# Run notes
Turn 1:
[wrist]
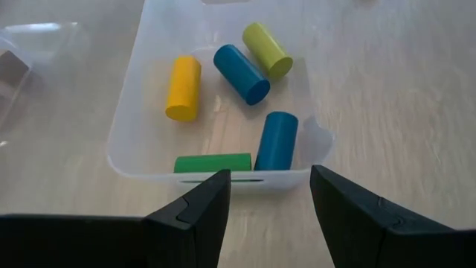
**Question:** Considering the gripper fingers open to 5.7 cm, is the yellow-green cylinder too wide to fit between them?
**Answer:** no

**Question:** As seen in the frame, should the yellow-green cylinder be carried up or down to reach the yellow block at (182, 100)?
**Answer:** down

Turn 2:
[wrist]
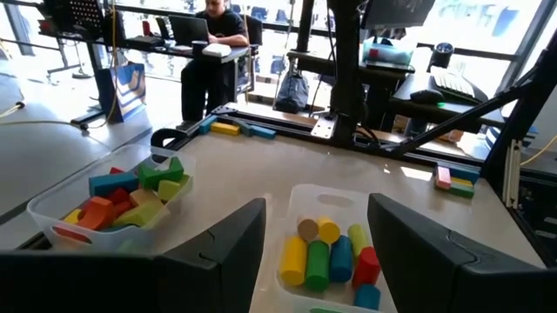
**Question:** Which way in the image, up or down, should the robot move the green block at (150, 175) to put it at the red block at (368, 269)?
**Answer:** down

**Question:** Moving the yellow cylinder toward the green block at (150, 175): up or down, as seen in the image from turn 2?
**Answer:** up

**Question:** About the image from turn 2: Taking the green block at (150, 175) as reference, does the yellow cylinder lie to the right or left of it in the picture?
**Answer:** right

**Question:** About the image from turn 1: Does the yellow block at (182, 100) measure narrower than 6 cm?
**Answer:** yes

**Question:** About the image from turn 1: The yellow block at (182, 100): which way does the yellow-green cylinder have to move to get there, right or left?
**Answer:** left

